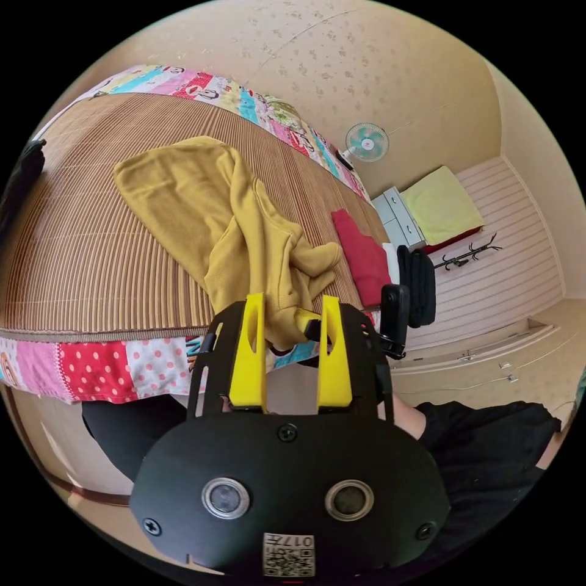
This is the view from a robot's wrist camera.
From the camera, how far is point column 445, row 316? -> The camera is 226.0 cm from point column 445, row 316.
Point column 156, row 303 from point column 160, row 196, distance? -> Roughly 19.6 cm.
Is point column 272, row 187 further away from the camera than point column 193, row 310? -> Yep
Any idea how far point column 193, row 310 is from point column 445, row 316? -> Roughly 337.9 cm.
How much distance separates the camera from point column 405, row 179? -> Roughly 189.6 cm.
